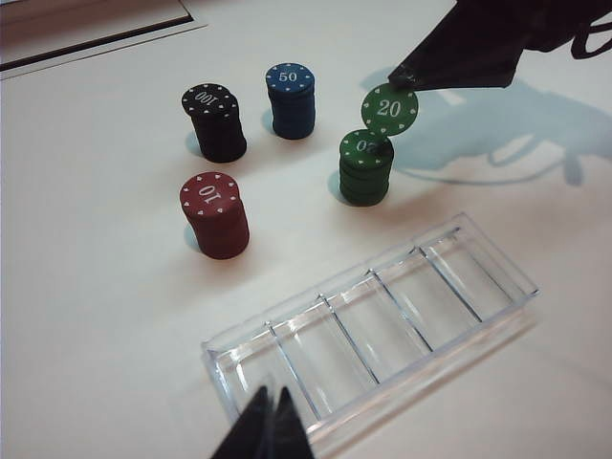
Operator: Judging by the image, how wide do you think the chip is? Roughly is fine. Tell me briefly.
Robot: Approximately 4 centimetres.
